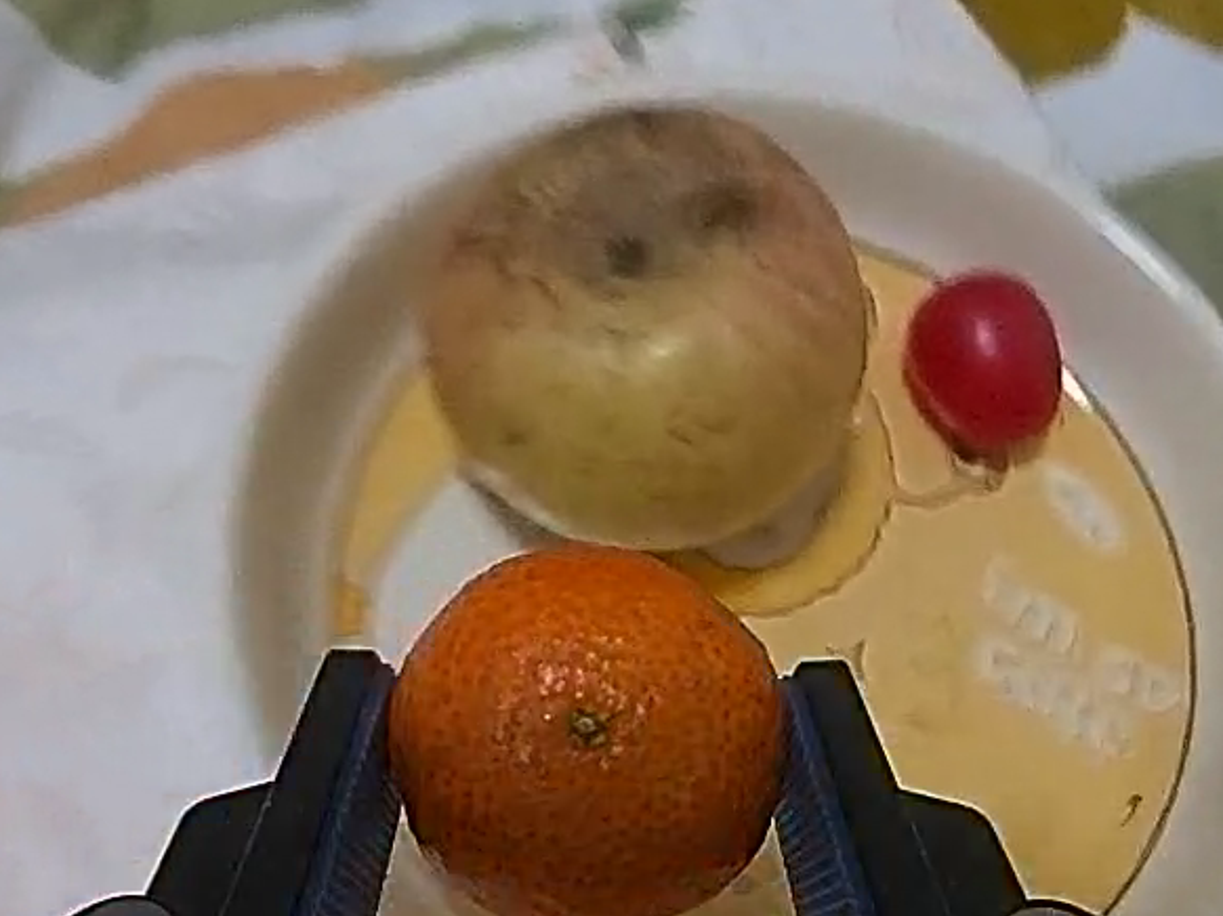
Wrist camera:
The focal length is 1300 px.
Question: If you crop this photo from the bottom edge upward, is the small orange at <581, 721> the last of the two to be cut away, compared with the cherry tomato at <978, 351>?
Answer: no

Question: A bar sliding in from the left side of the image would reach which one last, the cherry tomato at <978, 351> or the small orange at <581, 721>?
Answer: the cherry tomato

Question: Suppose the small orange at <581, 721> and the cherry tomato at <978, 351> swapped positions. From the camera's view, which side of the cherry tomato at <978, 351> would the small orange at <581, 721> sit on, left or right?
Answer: right

